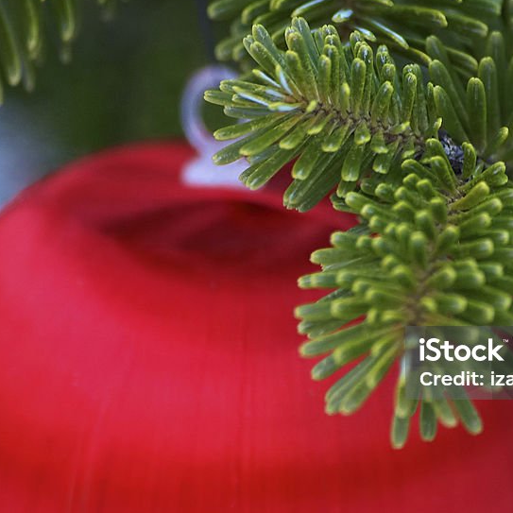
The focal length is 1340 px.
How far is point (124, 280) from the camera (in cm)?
15.0
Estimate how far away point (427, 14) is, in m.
0.146
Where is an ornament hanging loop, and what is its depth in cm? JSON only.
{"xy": [203, 134], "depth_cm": 17.5}
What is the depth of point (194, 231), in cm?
16.2
